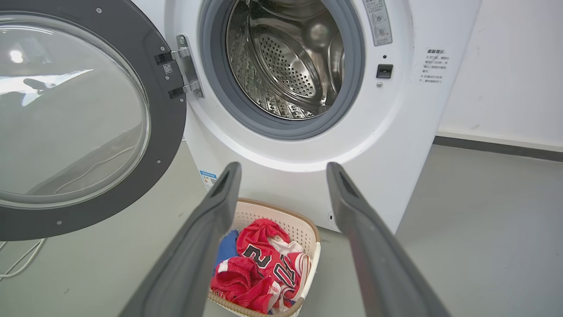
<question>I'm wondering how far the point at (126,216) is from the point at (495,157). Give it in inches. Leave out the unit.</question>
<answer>57.4</answer>
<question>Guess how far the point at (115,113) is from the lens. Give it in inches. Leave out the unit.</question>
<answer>16.3</answer>
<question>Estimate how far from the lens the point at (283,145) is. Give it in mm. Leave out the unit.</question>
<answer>526</answer>
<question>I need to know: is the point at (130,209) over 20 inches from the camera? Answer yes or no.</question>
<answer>yes</answer>
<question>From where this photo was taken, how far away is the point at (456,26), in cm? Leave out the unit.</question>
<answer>26.8</answer>
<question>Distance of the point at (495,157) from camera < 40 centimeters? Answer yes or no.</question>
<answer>no</answer>
